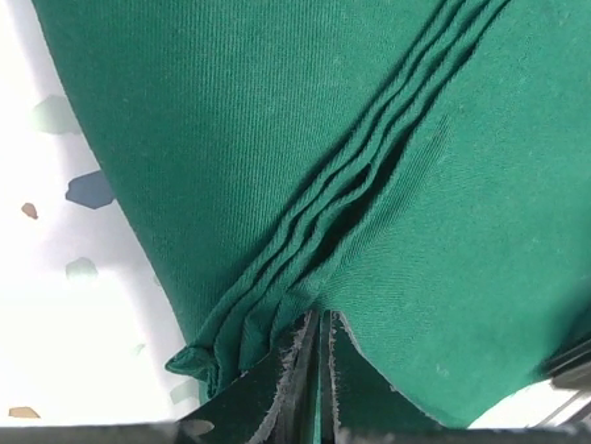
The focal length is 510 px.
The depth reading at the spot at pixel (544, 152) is nineteen centimetres.
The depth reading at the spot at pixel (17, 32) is twelve centimetres.
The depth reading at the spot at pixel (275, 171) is thirteen centimetres.
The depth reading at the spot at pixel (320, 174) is fourteen centimetres.
